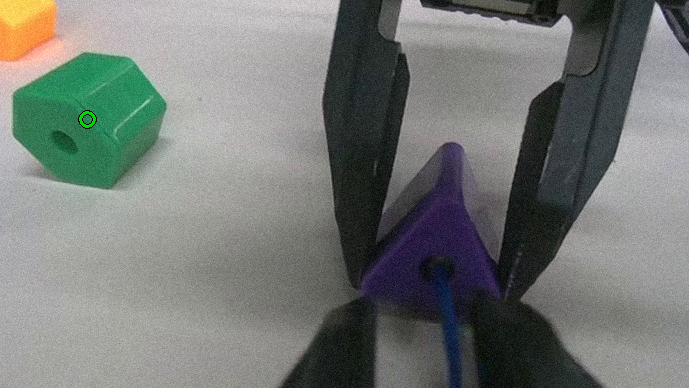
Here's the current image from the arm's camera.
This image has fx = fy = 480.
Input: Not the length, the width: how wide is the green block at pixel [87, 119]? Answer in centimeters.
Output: 4.0 centimeters.
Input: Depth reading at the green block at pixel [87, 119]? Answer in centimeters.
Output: 12.6 centimeters.
